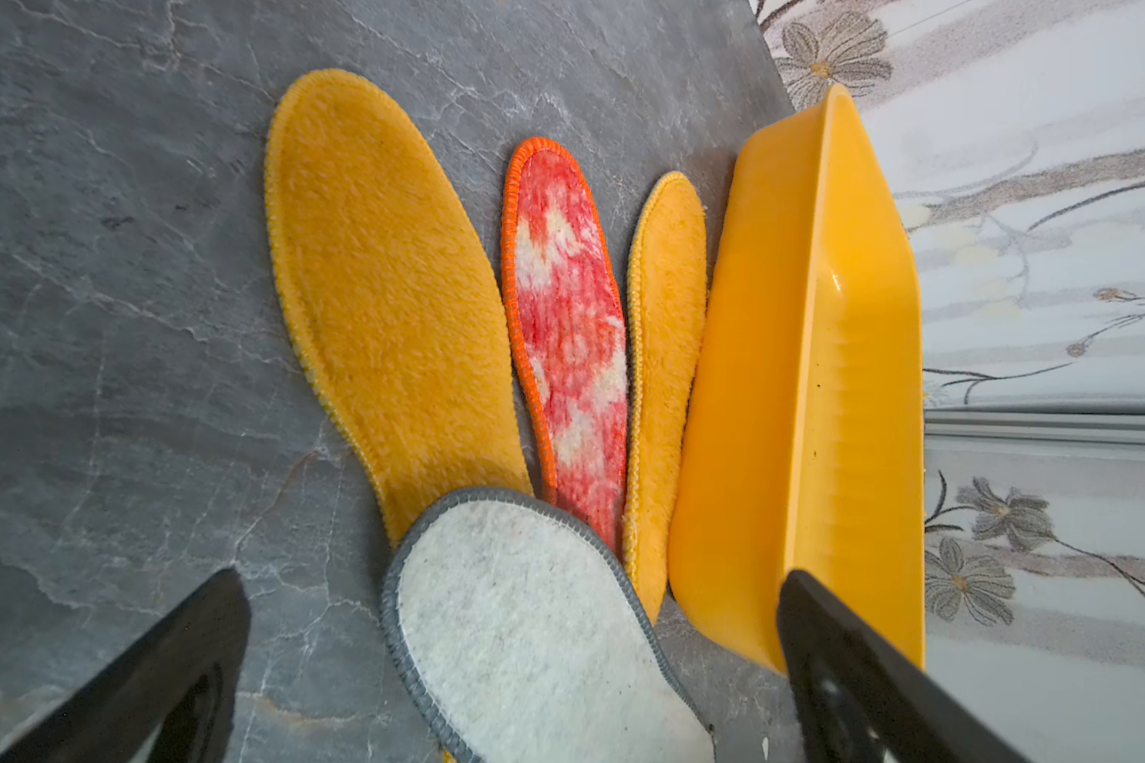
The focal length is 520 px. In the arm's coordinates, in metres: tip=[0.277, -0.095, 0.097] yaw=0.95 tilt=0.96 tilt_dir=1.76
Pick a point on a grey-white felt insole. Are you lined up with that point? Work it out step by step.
Grey-white felt insole: at (526, 650)
Where the gripper would land, going straight down: (320, 523)
Gap right in the picture ≈ 0.067 m
Gap up in the picture ≈ -0.046 m
Picture right, in the arm's axes = (cos(yaw), sin(yaw)) = (cos(0.95), sin(0.95)) = (0.582, 0.813)
Picture up, in the arm's axes = (-sin(yaw), cos(yaw)) = (-0.813, 0.582)
Move = gap right * picture right + gap up * picture up = 0.067 * (0.582, 0.813) + (-0.046) * (-0.813, 0.582) = (0.076, 0.028) m
New position = tip + move = (0.277, -0.095) + (0.076, 0.028) = (0.353, -0.067) m
Distance to move = sqrt(0.076^2 + 0.028^2) = 0.081 m
Lined up (within 0.02 m)? 0.081 >= 0.02, so no
